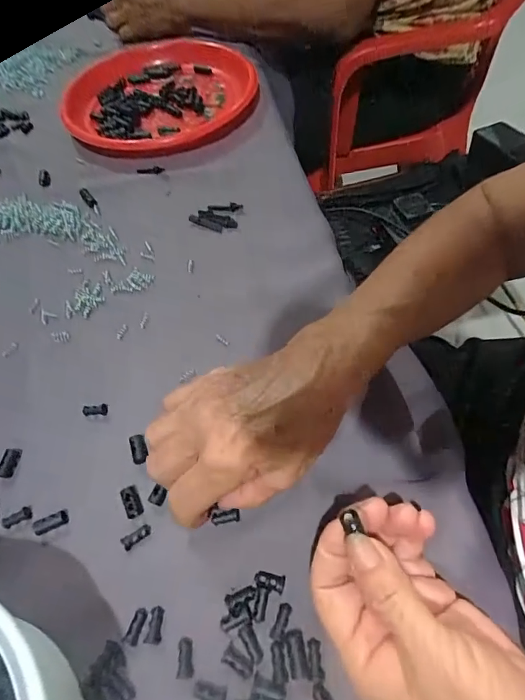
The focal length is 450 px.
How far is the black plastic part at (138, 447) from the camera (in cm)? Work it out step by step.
Endpoints: (135, 434), (142, 464)
True size ≈ 2.0 cm
Size in the image = √((142 − 135)² + (464 − 434)²) = 31 px
Distance = focal length × true size / size in the image = 450 × 2.0 / 31 = 29.0 cm
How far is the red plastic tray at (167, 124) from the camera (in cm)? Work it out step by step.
Endpoints: (60, 112), (259, 83)
True size ≈ 23.8 cm
Size in the image = √((259 − 60)² + (112 − 83)²) = 201 px
Distance = focal length × true size / size in the image = 450 × 23.8 / 201 = 53.3 cm
